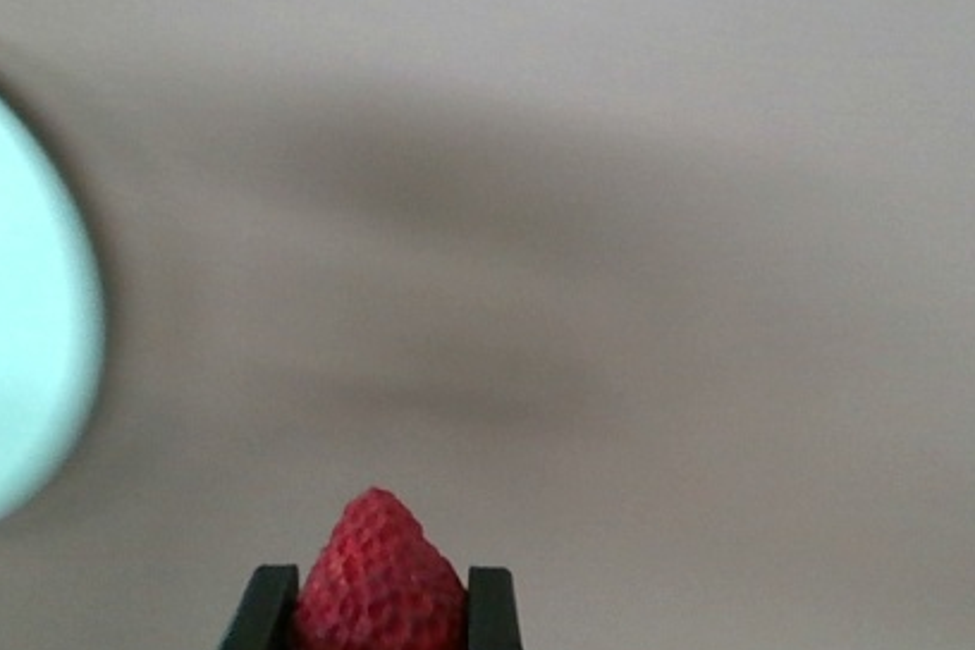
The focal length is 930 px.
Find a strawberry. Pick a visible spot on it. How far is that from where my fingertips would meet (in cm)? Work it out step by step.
Where the fingertips would meet: at (379, 621), depth ≈ 16.4 cm
Strawberry: at (378, 620), depth ≈ 13.6 cm
Forward = object depth - fingertip depth = 13.6 - 16.4 = -2.8 cm
Right of the fingertips ≈ 0.2 cm
Down from the fingertips ≈ -1.1 cm
Total distance = sqrt(forward^2 + right^2 + down^2) = sqrt((-2.8)^2 + 0.2^2 + (-1.1)^2) = 3.0 cm
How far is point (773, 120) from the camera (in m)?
0.303
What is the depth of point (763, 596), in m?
0.357
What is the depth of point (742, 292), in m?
0.321
